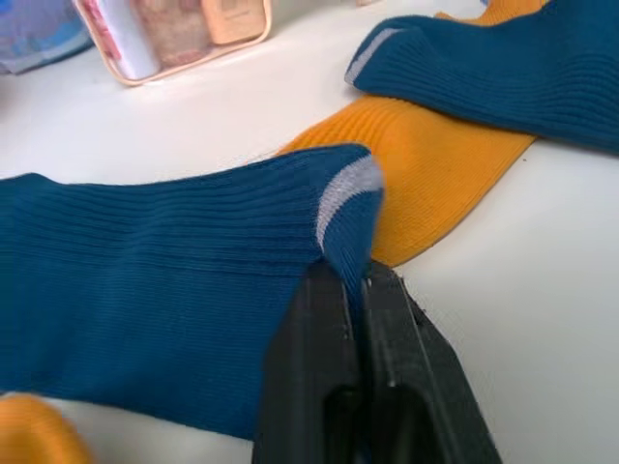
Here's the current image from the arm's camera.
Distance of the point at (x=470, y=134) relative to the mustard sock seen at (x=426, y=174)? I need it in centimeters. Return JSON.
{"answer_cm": 3.1}
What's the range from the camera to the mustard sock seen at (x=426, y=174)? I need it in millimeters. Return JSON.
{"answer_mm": 126}
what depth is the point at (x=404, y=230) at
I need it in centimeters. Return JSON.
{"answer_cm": 11.3}
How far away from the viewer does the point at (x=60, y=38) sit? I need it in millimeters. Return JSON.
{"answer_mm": 327}
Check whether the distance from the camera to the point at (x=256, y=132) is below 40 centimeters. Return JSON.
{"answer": true}
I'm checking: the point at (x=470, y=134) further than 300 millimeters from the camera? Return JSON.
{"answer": false}
